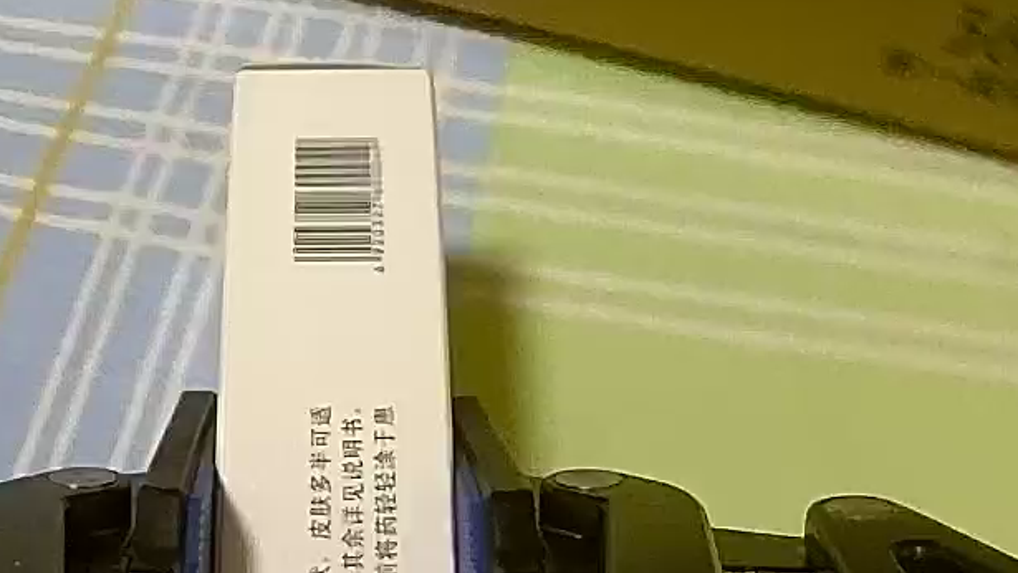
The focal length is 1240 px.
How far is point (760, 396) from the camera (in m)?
0.181
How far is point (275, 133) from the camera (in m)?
0.141
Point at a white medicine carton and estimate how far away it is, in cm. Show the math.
Location: (331, 308)
Edge pixels: (219, 416), (453, 420)
Span in the image = √((453 - 219)² + (420 - 416)²) = 234 px
True span ≈ 2.3 cm
Depth = focal length × true span / span in the image = 1240 × 2.3 / 234 = 12.2 cm
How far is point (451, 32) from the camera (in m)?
0.226
